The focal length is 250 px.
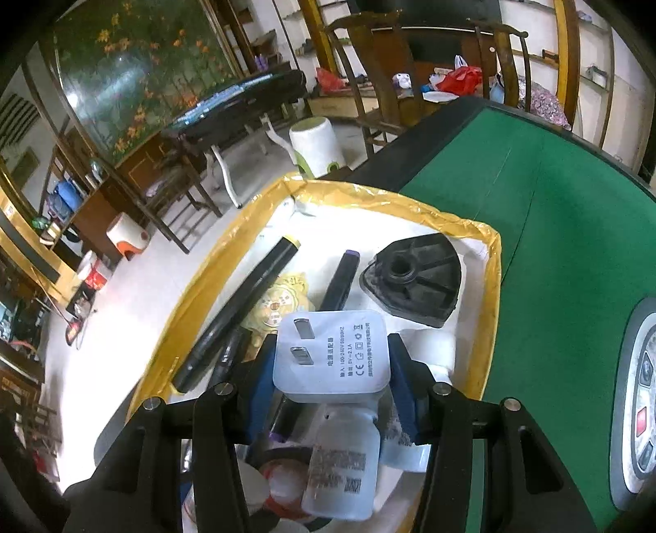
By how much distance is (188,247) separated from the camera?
146.0cm

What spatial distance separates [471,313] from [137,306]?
5.864 feet

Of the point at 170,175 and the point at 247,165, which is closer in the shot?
the point at 170,175

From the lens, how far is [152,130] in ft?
5.309

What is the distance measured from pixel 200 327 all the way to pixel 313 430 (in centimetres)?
11.5

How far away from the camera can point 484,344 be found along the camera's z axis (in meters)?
0.125

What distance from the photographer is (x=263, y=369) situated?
90mm

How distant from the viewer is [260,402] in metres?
0.080

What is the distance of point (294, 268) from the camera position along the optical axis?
0.186 meters

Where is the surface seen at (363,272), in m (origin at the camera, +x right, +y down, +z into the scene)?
(0.023, -0.003, 0.170)

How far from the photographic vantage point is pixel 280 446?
0.408 ft

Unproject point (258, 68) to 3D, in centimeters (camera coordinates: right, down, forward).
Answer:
(-74.2, -218.9, 189.9)

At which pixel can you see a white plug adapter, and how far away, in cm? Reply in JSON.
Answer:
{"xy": [332, 352], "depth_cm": 10.1}

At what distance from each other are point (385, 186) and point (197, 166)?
1.823m

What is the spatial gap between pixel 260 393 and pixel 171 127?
169.9 centimetres

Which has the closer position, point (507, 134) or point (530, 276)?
point (530, 276)

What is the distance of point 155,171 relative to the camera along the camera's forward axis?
1.776m

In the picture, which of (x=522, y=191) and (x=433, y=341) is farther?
(x=522, y=191)
